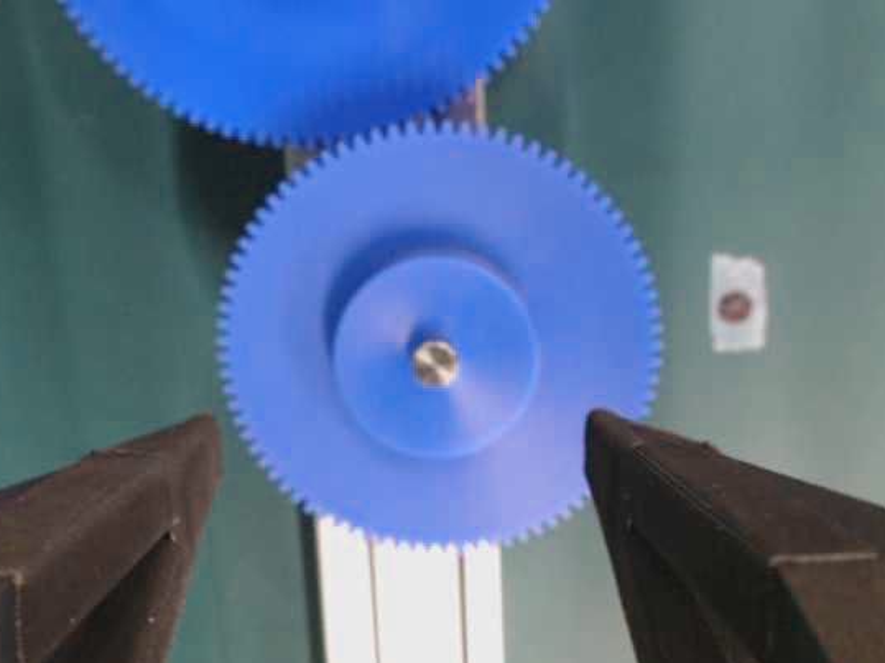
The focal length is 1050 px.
A string stretched from the small gear seen at (438, 264) to the shaft seen at (435, 361) would measure 26 millimeters.
The physical width of the small gear comes out to 125 millimeters.
The estimated depth of the small gear from the camera is 279 millimeters.
The shaft is roughly 12 millimeters across.
